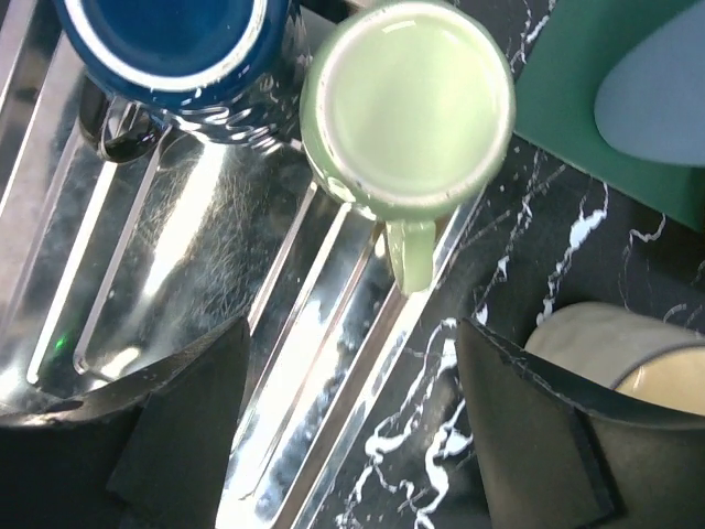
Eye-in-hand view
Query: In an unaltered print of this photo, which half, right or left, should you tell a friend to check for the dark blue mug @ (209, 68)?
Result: Left.
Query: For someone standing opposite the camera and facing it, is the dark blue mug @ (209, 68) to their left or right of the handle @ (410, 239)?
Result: Right.
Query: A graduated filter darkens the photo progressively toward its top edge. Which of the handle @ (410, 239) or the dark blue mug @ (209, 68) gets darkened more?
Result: The dark blue mug.
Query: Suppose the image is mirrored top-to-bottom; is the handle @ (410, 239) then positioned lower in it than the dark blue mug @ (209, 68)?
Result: No.
